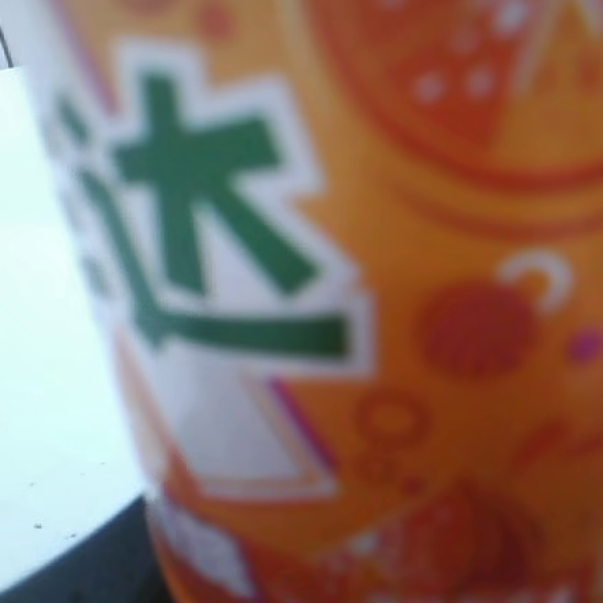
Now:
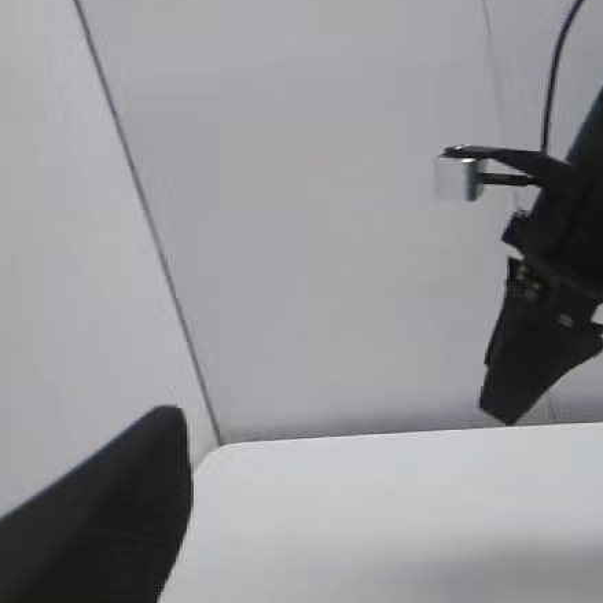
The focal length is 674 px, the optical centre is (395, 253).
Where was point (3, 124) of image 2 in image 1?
out of view
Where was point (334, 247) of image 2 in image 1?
out of view
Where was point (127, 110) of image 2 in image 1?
out of view
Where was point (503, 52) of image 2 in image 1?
out of view
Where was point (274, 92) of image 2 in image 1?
out of view
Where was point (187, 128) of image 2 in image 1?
out of view
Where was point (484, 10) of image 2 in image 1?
out of view
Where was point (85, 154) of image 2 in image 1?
out of view
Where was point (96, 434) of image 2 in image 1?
out of view
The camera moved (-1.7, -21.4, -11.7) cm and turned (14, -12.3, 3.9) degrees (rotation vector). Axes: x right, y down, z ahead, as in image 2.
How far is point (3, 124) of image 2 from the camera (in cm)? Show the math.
In image 1: out of view, so can't triangulate
Depth by eye ≈ 59.3 cm
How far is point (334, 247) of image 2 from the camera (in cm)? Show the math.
In image 1: out of view, so can't triangulate
Depth by eye ≈ 71.1 cm
